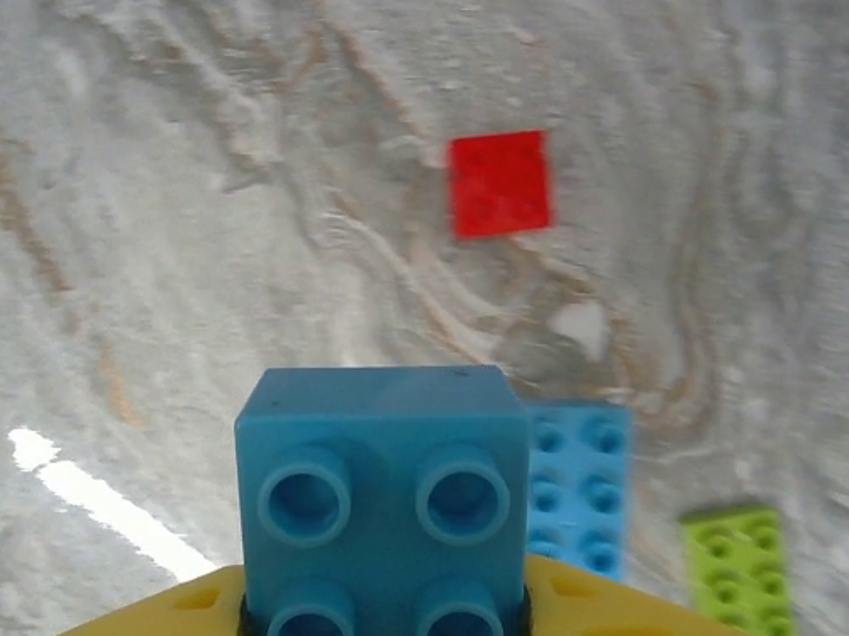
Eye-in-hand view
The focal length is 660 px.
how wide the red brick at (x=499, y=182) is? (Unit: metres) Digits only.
0.034

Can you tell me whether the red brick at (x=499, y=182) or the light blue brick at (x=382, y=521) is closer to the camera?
light blue brick

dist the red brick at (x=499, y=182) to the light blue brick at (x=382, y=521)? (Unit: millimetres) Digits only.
163

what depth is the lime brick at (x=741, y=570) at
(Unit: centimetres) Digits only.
22.7

